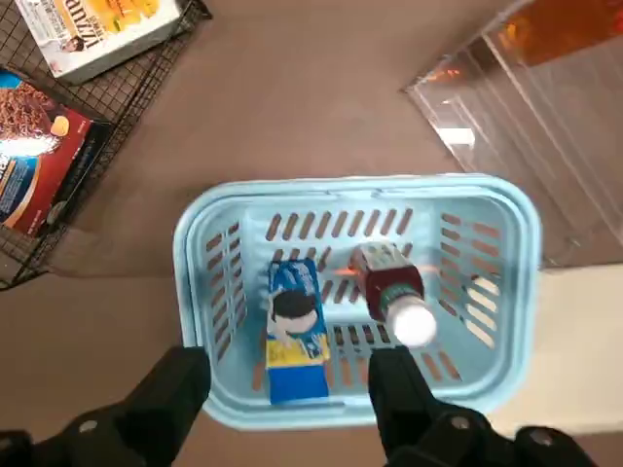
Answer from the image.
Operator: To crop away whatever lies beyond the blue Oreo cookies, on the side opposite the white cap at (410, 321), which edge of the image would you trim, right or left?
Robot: left
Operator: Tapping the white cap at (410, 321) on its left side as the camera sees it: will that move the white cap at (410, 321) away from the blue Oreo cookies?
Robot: yes
